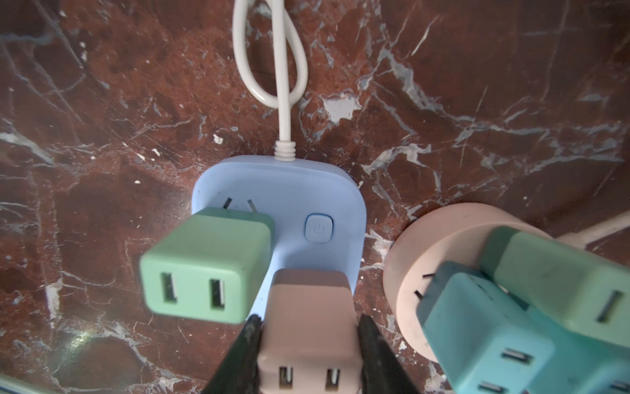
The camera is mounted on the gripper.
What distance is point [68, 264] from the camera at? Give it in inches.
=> 6.8
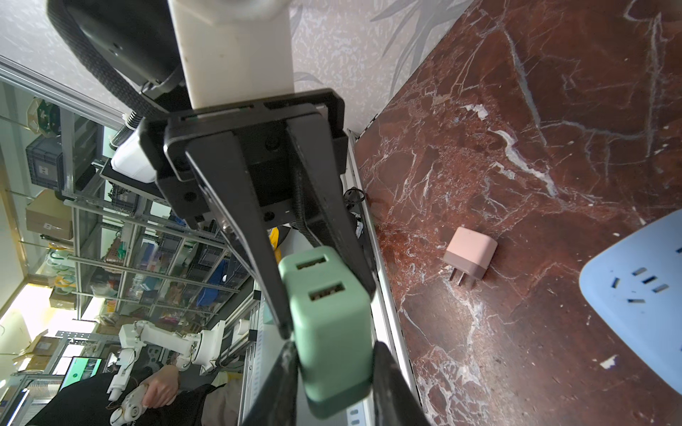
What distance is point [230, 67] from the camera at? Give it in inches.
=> 4.0
